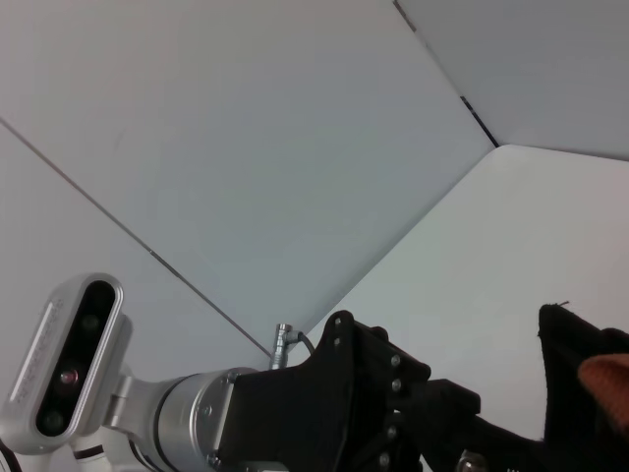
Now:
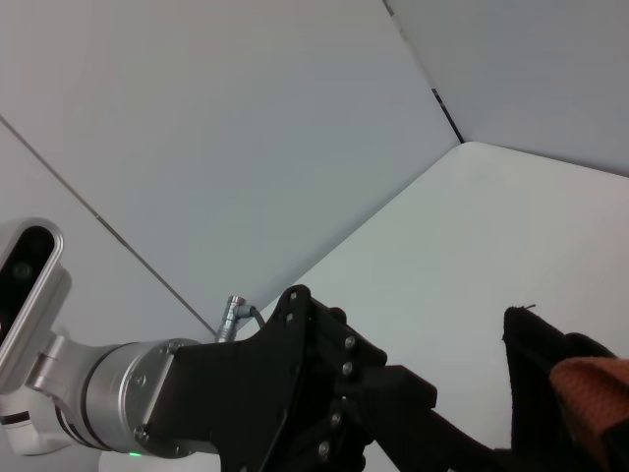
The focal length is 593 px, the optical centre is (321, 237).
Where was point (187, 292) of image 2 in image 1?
[240, 318]
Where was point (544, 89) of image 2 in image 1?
[571, 89]
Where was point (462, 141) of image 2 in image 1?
[496, 145]
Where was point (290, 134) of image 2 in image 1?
[324, 156]
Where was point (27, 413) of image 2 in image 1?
[100, 447]
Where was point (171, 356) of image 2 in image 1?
[231, 385]
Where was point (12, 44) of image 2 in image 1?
[59, 103]
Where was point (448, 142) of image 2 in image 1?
[483, 147]
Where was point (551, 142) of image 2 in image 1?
[585, 139]
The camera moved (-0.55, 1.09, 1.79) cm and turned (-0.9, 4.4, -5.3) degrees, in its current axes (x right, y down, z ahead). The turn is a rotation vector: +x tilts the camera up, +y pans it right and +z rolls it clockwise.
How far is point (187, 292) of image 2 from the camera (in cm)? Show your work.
Match in image 1: (240, 318)
Lens distortion: small
Corrected for the turn = (240, 318) rotated by (0.9, -4.4, 5.3) degrees = (186, 300)
Parallax in y = 300 − 292 = 8 px, too small to triangulate
Depth by eye ≈ 71.5 cm
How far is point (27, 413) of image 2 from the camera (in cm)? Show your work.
Match in image 1: (100, 447)
Lens distortion: small
Corrected for the turn = (100, 447) rotated by (0.9, -4.4, 5.3) degrees = (29, 419)
Parallax in y = 419 − 413 = 6 px, too small to triangulate
Depth by eye ≈ 38.8 cm
